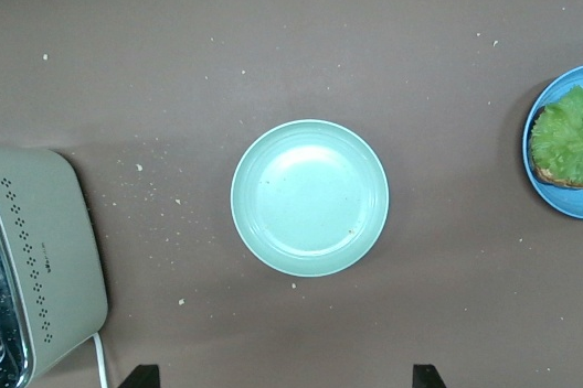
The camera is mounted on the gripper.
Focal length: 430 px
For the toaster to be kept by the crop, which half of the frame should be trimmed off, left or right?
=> Right.
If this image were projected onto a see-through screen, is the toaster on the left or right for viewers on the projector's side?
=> Left.
